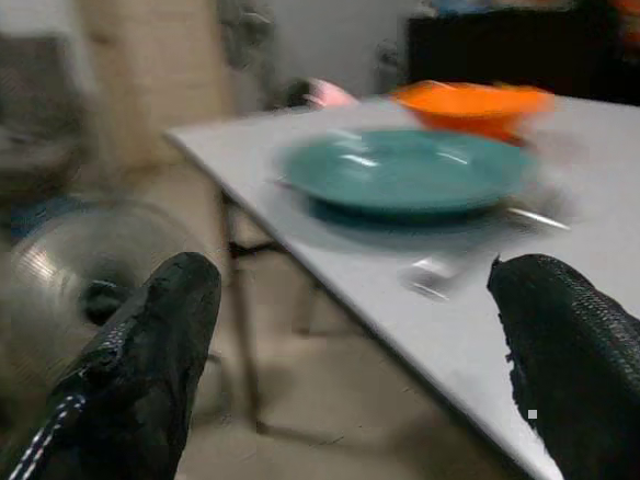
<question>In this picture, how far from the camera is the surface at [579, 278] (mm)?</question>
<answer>I'd estimate 79 millimetres.</answer>
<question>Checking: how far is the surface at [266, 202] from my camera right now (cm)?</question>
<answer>Roughly 41.9 centimetres.</answer>
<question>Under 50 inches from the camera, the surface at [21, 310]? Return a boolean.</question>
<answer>True</answer>
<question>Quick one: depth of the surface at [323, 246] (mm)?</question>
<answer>342 millimetres from the camera.</answer>
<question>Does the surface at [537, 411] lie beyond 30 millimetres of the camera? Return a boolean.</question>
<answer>True</answer>
